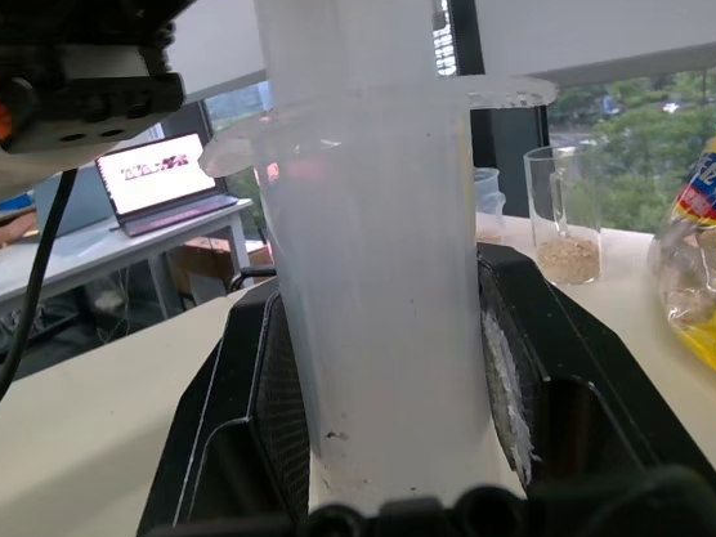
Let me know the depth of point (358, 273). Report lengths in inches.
Point (358, 273) sits about 3.0 in away.
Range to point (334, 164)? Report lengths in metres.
It's roughly 0.073 m from the lens.
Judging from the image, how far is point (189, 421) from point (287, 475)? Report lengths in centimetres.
1.6 cm
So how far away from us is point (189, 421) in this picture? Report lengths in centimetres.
It's roughly 6.3 cm from the lens.
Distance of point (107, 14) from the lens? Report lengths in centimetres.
Its depth is about 10.5 cm.
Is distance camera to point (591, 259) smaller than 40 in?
Yes.
